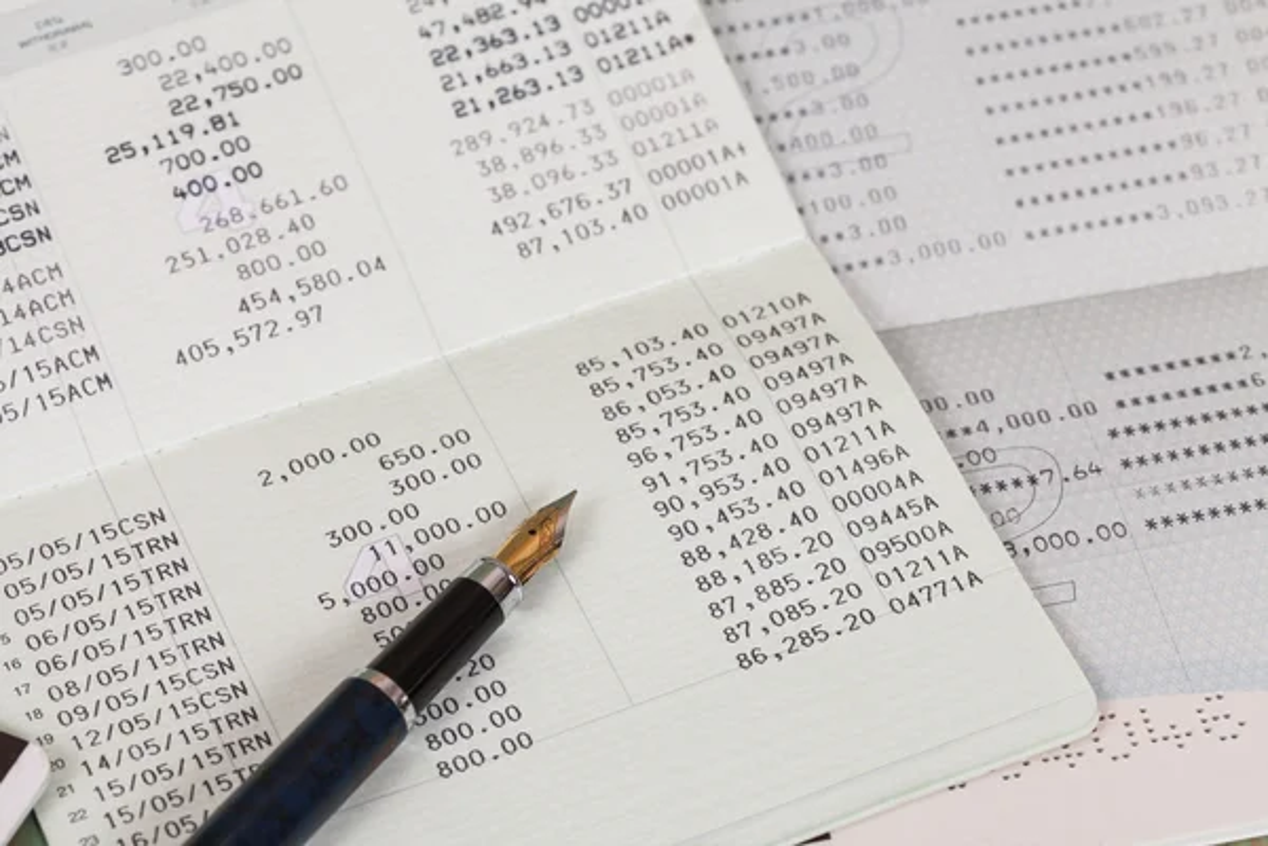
estimated width of the gold pen nib at 537,540	0.7 centimetres
camera-to-gold pen nib at 537,540 distance	38.6 centimetres
the gold pen nib at 537,540 real-world length	1.7 centimetres
